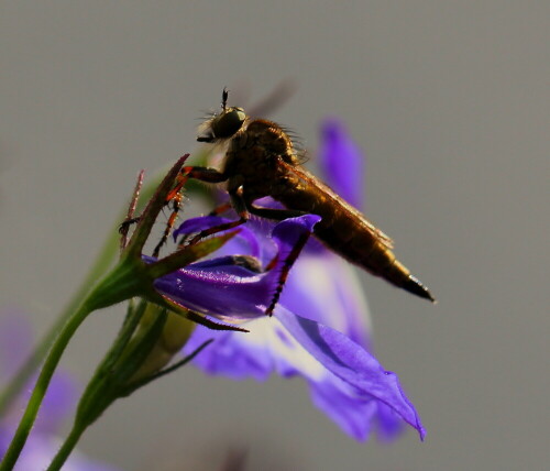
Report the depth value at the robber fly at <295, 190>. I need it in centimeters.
9.9 cm.

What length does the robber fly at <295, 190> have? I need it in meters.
0.017 m.

